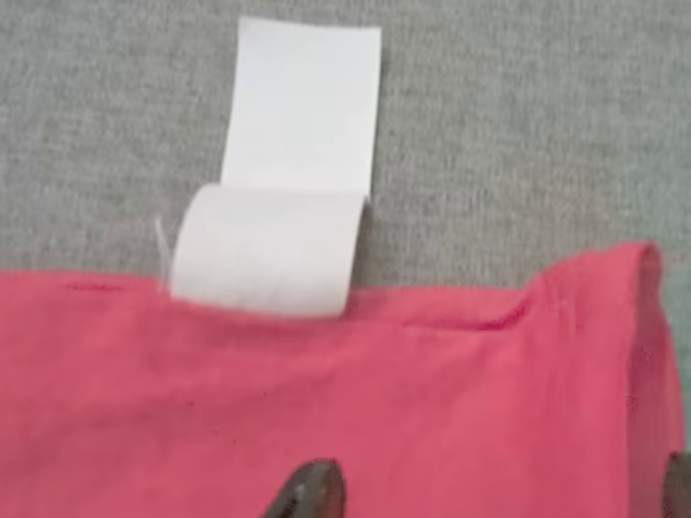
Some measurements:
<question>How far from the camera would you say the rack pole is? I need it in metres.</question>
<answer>Not in view.</answer>
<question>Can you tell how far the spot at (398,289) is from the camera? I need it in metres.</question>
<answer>About 0.130 m.</answer>
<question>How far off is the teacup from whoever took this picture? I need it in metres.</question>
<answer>No teacup visible.</answer>
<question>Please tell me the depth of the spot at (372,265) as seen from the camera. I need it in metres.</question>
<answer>About 0.134 m.</answer>
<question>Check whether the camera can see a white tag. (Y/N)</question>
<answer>Y.</answer>
